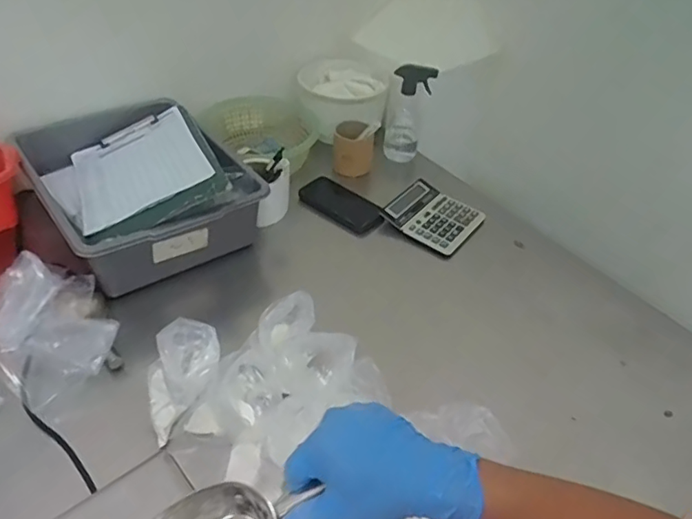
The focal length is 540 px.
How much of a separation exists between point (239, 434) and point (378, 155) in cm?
71.1

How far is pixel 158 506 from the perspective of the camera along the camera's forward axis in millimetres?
528

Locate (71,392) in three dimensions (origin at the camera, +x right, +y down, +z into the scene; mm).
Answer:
(-359, 174, 709)

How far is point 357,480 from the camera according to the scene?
1.307 ft

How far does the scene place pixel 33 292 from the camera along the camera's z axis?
2.372 feet

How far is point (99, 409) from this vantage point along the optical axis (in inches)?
28.71

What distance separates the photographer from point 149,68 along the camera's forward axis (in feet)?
4.023

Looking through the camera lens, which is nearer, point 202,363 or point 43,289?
point 202,363

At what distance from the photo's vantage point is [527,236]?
44.79 inches

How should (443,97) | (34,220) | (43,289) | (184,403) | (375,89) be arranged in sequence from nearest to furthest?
(184,403), (43,289), (34,220), (443,97), (375,89)

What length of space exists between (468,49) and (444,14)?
10.7 centimetres

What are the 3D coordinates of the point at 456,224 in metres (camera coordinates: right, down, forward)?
(0.209, -0.066, 1.029)

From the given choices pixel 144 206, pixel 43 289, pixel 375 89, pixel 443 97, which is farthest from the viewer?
pixel 375 89

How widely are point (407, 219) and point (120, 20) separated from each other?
0.774 m

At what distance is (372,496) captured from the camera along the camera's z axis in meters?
0.394

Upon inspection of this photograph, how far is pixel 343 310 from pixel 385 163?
0.359m

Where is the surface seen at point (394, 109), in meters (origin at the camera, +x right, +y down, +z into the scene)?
(0.108, -0.332, 1.196)

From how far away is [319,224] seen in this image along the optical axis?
3.469 ft

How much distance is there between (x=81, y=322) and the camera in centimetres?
75.7

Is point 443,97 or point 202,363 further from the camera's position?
point 443,97

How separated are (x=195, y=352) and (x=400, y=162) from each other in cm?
68.3

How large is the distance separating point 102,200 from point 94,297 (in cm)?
16.8

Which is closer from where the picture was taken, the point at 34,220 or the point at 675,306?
the point at 34,220
